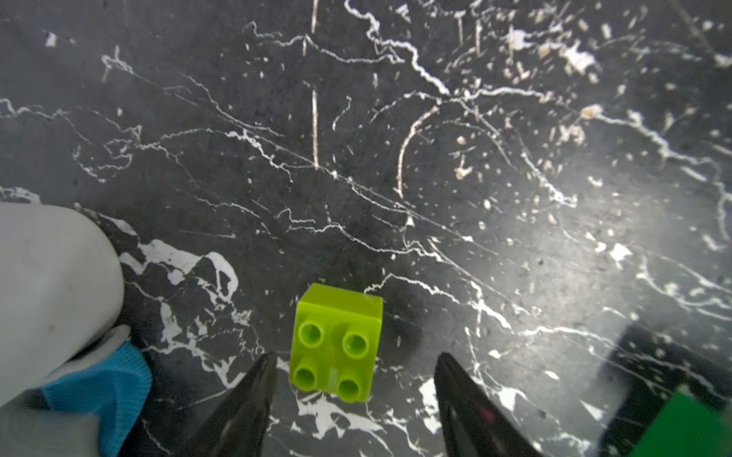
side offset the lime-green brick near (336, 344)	left 8 millimetres
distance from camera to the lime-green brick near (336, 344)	90 millimetres
